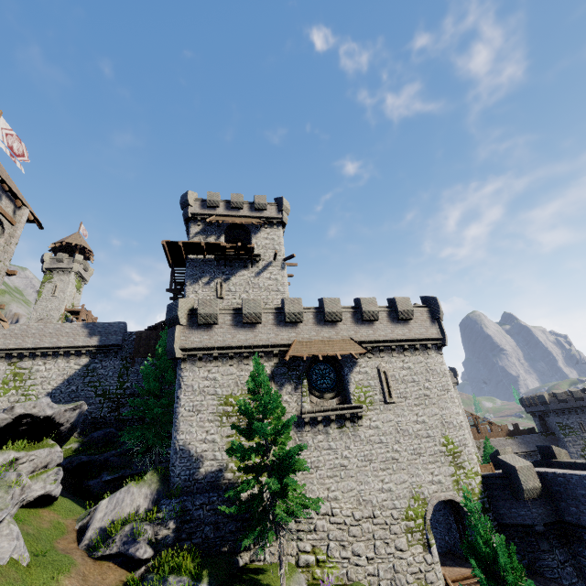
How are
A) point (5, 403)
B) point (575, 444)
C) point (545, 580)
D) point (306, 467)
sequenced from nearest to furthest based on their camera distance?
point (306, 467)
point (545, 580)
point (5, 403)
point (575, 444)

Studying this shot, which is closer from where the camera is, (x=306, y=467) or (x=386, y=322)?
(x=306, y=467)

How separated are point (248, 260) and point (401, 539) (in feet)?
79.6

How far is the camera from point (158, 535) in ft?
46.8

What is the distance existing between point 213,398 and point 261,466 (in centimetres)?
545

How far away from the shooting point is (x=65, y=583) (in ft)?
36.3

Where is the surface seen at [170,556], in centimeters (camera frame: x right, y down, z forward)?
(-541, 1165, 1297)

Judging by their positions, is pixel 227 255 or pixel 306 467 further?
pixel 227 255

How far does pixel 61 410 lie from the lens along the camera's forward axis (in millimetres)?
19469

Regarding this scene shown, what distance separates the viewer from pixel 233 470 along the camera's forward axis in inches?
667

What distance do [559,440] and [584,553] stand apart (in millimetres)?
49369

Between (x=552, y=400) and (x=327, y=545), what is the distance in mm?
61178

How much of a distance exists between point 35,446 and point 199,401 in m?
9.78

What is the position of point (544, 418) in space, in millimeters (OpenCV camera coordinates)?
(49056, 24573, 57188)

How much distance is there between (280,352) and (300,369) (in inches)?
72.4

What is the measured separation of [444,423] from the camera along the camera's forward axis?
20.5 metres

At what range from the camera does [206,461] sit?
1689 centimetres

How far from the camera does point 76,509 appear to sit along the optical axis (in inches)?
704

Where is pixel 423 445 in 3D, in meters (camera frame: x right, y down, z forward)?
(8.70, 10.17, 19.55)

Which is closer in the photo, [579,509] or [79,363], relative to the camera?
[579,509]

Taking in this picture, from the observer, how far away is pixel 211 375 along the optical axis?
62.4 ft

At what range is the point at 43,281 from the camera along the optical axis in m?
55.2

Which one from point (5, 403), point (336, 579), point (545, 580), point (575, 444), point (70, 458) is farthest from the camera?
point (575, 444)
